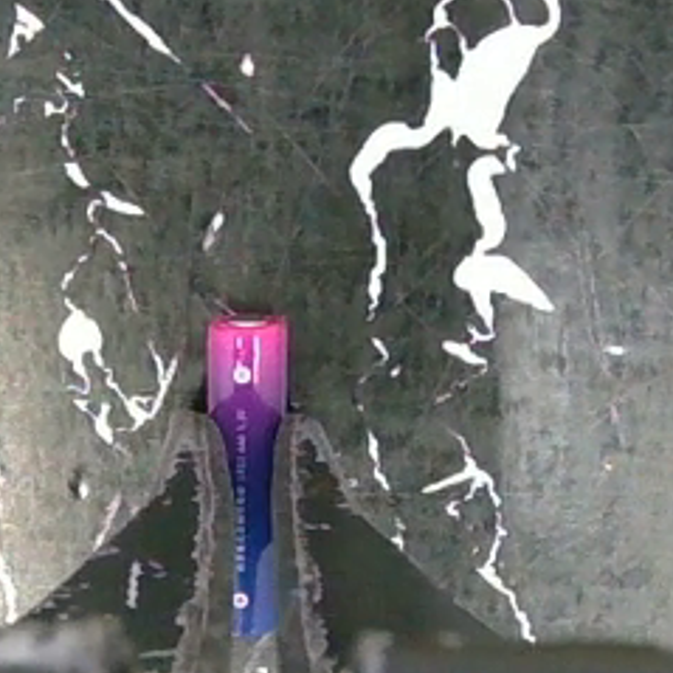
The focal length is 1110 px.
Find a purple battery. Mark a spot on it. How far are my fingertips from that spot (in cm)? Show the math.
Where the fingertips would meet: at (259, 448), depth ≈ 14.9 cm
Purple battery: at (246, 347), depth ≈ 14.4 cm
Ahead = object depth - fingertip depth = 14.4 - 14.9 = -0.5 cm
Right of the fingertips ≈ -0.2 cm
Down from the fingertips ≈ -1.4 cm
Straight-line distance = √(ahead² + right² + down²) = √((-0.5)² + (-0.2)² + (-1.4)²) = 1.5 cm
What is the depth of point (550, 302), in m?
0.150
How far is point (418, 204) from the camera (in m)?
0.148
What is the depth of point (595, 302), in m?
0.150
